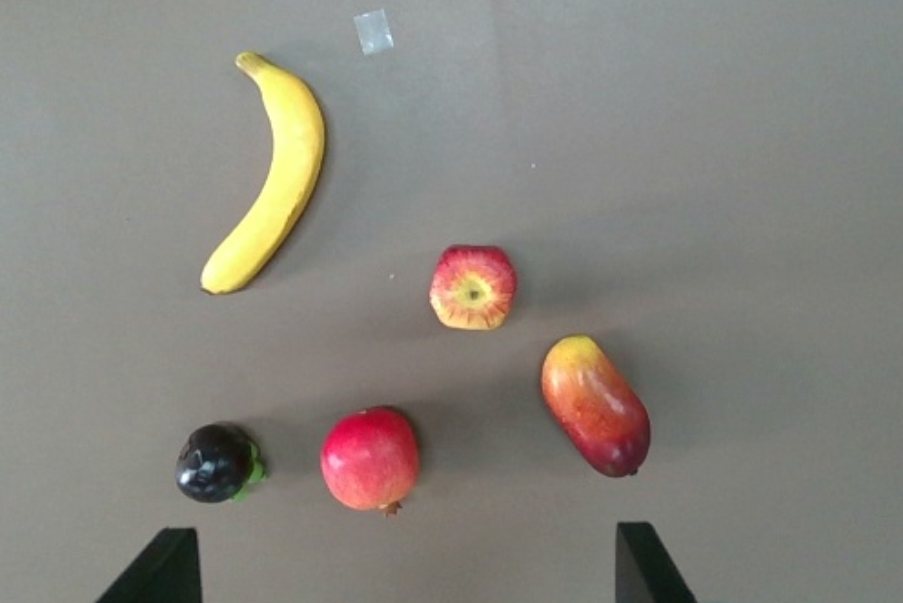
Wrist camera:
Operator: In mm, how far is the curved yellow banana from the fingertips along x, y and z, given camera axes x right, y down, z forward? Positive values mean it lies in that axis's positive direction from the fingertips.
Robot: (-128, -135, 368)
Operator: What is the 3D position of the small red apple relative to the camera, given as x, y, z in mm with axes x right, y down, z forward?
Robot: (11, 9, 516)
